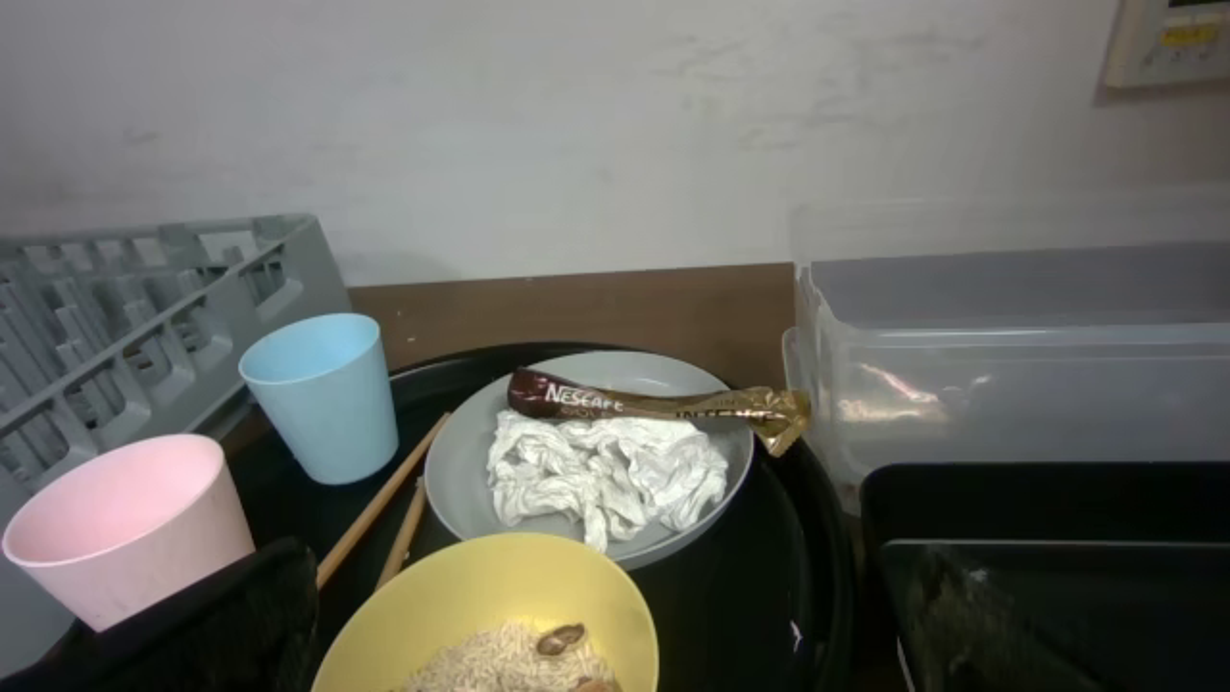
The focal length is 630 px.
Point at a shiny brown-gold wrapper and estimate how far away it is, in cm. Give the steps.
Position in the image: (544, 396)
Edge pixels: (508, 389), (805, 426)
Span in the image = √((805 - 508)² + (426 - 389)²) = 299 px
Physical span ≈ 17.1 cm
Distance = focal length · physical span / span in the image = 630 · 17.1 / 299 = 36.0 cm
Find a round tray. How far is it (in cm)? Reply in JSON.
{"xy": [750, 594], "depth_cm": 28.2}
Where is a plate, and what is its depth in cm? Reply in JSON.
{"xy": [642, 373], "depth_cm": 42.7}
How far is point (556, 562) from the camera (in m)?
0.269
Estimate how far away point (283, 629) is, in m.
0.085
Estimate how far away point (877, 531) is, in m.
0.293
